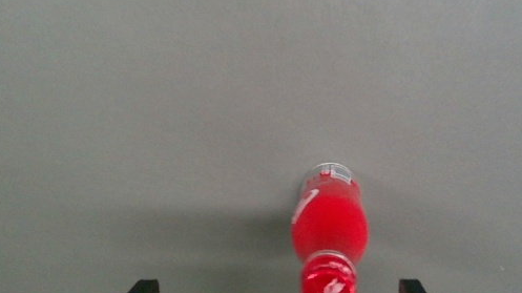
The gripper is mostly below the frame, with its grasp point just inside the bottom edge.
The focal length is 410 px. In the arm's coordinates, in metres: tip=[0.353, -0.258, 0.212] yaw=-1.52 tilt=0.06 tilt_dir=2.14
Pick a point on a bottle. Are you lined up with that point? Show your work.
Bottle: at (329, 224)
Where the gripper would land: (302, 169)
Error right in the picture ≈ 0.022 m
Error up in the picture ≈ -0.005 m
Picture right, in the arm's axes = (cos(yaw), sin(yaw)) = (cos(-1.52), sin(-1.52)) = (0.051, -0.999)
Picture up, in the arm's axes = (-sin(yaw), cos(yaw)) = (0.999, 0.051)
Move = error right × picture right + error up × picture up = 0.022 × (0.051, -0.999) + (-0.005) × (0.999, 0.051) = (-0.004, -0.022) m
Target = tip + move = (0.353, -0.258) + (-0.004, -0.022) = (0.349, -0.280) m
Length of the move = √((-0.004)² + (-0.022)²) = 0.022 m
Lined up (within 0.02 m)? 0.022 ≥ 0.02, so no
